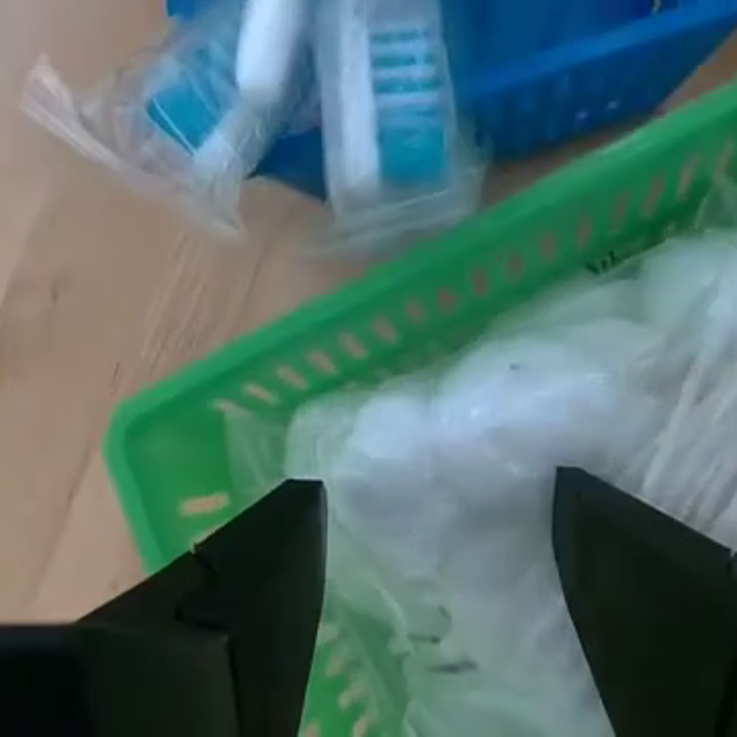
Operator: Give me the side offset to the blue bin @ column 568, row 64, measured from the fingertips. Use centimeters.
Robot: Right: 2.4 centimeters
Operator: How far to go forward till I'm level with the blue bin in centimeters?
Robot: 3.3 centimeters
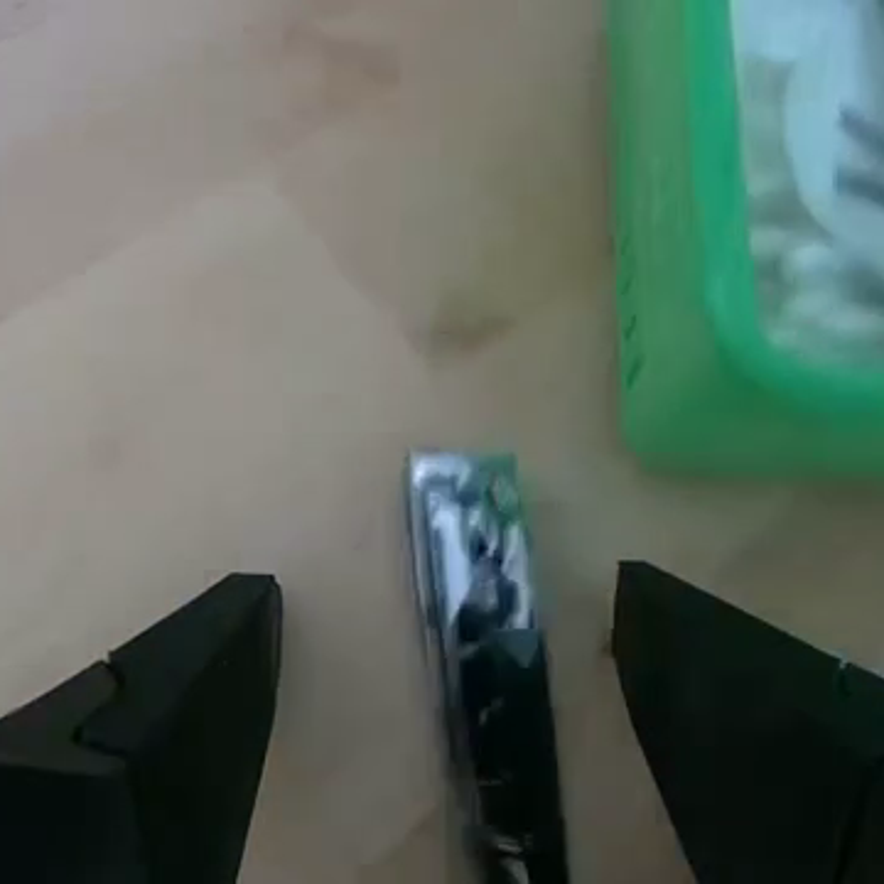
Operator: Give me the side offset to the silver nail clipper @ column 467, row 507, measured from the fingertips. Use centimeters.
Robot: Right: 0.3 centimeters
